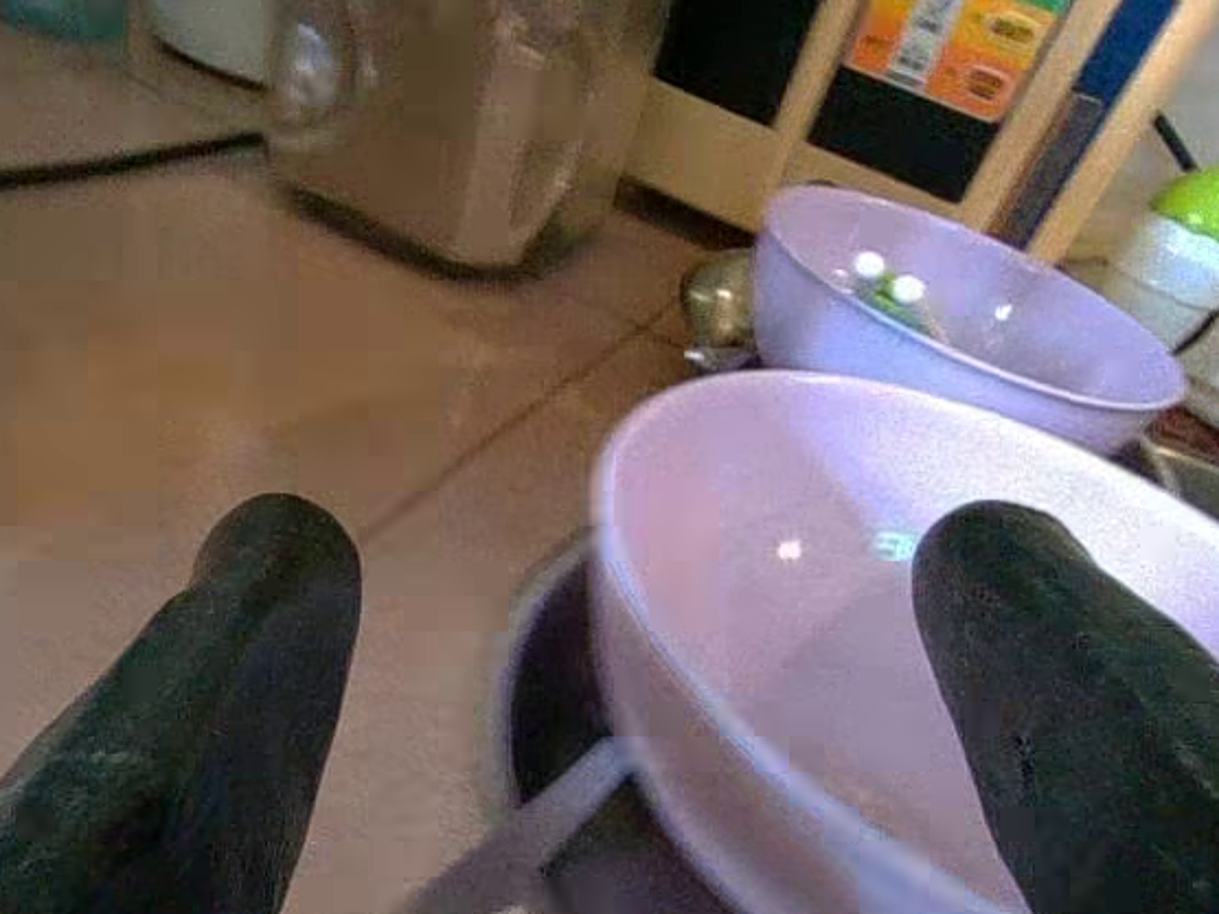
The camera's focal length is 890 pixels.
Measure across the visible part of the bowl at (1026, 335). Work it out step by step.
Physical size ≈ 13.6 cm
Edge pixels: (754, 262), (1184, 378)
Apparent size = √((1184 - 754)² + (378 - 262)²) = 445 px
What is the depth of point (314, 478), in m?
0.224
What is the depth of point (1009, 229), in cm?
35.3
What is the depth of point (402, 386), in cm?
26.6
